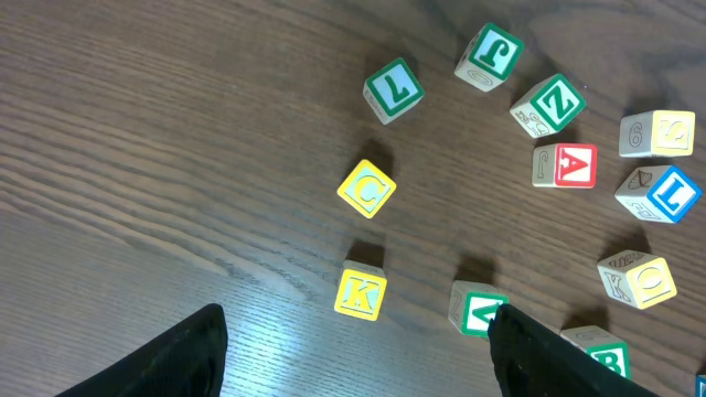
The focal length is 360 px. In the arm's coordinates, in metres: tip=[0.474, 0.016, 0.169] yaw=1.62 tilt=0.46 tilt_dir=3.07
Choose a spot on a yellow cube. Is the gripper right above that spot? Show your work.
Yellow cube: pixel (366, 189)
Going straight down, the gripper lands at: (340, 243)
Offset right in the picture ≈ 0.017 m
Offset up in the picture ≈ 0.040 m
Picture right, in the arm's axes = (cos(yaw), sin(yaw)) = (cos(1.62), sin(1.62)) = (-0.049, 0.999)
Picture up, in the arm's axes = (-sin(yaw), cos(yaw)) = (-0.999, -0.049)
Move = offset right · picture right + offset up · picture up = 0.017 · (-0.049, 0.999) + 0.040 · (-0.999, -0.049) = (-0.041, 0.015) m
New position = tip + move = (0.474, 0.016) + (-0.041, 0.015) = (0.433, 0.031) m
Length of the move = √((-0.041)² + 0.015²) = 0.044 m
Lined up (within 0.02 m)? 0.044 ≥ 0.02, so no
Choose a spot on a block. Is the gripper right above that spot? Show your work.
Block: pixel (658, 193)
Going straight down, the gripper lands at: (340, 243)
Offset right in the picture ≈ 0.220 m
Offset up in the picture ≈ 0.040 m
Picture right, in the arm's axes = (cos(yaw), sin(yaw)) = (cos(1.62), sin(1.62)) = (-0.049, 0.999)
Picture up, in the arm's axes = (-sin(yaw), cos(yaw)) = (-0.999, -0.049)
Move = offset right · picture right + offset up · picture up = 0.220 · (-0.049, 0.999) + 0.040 · (-0.999, -0.049) = (-0.051, 0.218) m
New position = tip + move = (0.474, 0.016) + (-0.051, 0.218) = (0.423, 0.234) m
Length of the move = √((-0.051)² + 0.218²) = 0.224 m
Lined up (within 0.02 m)? 0.224 ≥ 0.02, so no
